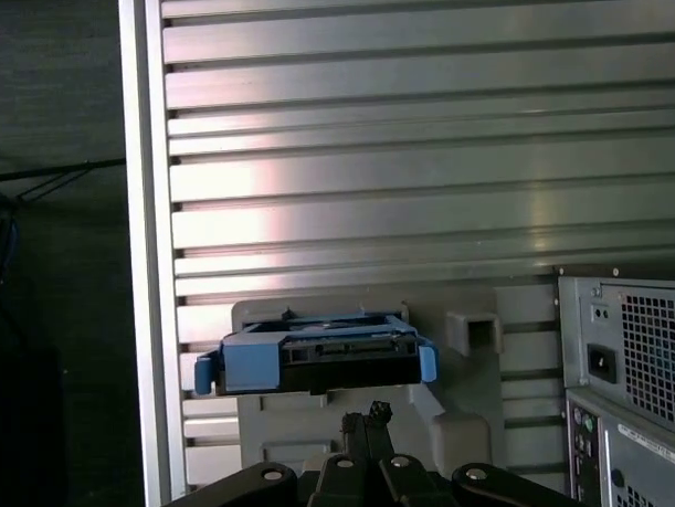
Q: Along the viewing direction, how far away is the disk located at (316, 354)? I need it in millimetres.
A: 212 millimetres
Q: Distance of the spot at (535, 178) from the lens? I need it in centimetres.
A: 36.8 centimetres
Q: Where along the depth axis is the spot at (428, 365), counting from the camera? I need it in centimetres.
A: 20.1 centimetres
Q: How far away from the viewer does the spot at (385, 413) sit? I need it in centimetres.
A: 16.1 centimetres
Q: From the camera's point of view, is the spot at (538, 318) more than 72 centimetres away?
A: no
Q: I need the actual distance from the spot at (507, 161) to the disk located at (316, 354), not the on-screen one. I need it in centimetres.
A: 25.3 centimetres
